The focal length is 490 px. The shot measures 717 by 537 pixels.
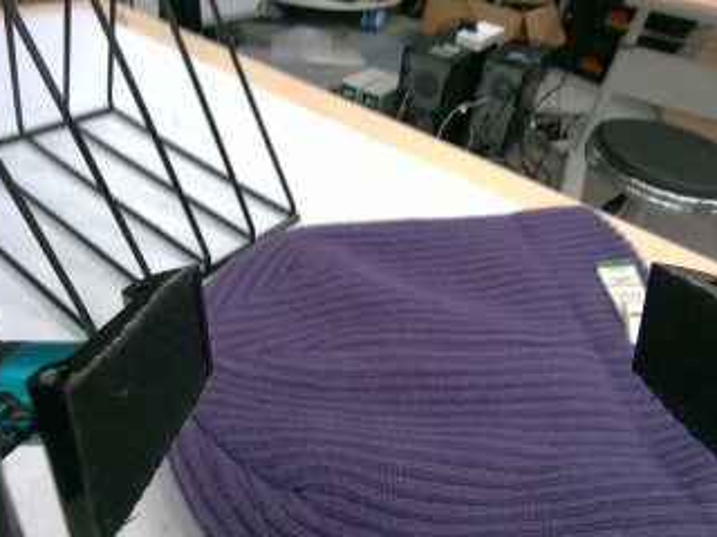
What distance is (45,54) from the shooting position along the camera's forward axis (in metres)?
0.437

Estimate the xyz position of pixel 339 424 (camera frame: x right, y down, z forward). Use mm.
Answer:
(-7, 57, 180)

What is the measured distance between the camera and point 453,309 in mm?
222

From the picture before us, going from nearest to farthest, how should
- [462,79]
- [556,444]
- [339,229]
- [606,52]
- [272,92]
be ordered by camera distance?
[556,444] → [339,229] → [272,92] → [462,79] → [606,52]

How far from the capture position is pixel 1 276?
0.236 metres

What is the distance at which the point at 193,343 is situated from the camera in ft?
0.293

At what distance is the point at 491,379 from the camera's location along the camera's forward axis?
7.78 inches

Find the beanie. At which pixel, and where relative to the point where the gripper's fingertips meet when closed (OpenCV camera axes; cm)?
[455,379], offset (2.8, 3.9, 8.4)

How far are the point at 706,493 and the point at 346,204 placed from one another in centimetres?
22.8

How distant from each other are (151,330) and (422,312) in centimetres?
15.5

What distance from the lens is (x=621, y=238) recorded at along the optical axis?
0.276 metres

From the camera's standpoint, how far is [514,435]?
0.184 m

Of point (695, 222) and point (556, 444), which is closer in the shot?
point (556, 444)

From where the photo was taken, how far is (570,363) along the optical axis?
8.15 inches

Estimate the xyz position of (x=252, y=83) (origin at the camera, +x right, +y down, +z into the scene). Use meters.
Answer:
(-0.101, -0.176, 0.466)

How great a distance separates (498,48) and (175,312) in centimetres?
176.9

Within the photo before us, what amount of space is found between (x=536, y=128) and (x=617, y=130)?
1013mm

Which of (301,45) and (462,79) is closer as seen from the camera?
(462,79)
